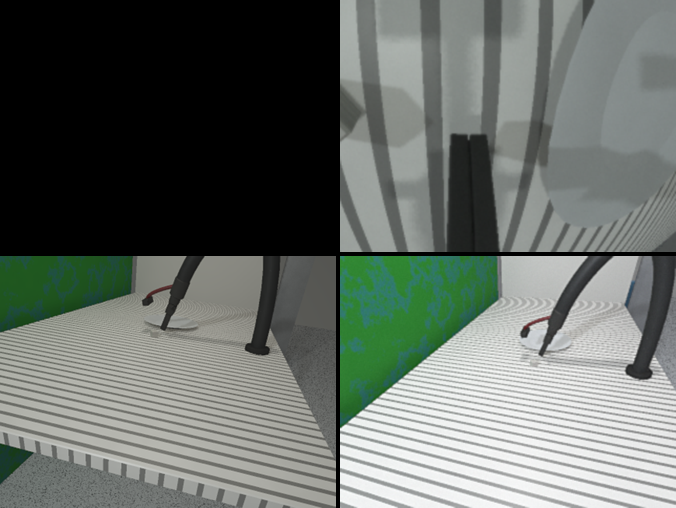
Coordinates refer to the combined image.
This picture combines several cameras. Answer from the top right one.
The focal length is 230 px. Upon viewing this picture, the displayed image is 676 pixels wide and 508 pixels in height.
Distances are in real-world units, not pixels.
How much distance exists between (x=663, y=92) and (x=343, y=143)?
244 mm

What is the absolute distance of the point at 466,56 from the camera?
4.18 inches

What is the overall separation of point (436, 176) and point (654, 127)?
0.192 metres

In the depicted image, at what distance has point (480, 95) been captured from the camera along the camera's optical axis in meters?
0.118

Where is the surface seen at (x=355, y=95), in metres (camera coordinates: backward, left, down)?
(-0.094, 0.073, -0.013)

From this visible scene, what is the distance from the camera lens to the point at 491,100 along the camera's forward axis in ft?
0.401

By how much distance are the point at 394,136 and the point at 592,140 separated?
0.415 ft

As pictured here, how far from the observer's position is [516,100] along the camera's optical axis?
128 mm

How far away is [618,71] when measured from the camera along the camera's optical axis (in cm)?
14.4

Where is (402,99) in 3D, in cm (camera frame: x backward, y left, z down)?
(-10.4, 5.1, -1.2)

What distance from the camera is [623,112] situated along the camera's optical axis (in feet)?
0.539

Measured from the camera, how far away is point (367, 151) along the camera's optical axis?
11.0 centimetres

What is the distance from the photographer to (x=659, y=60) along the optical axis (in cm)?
16.1
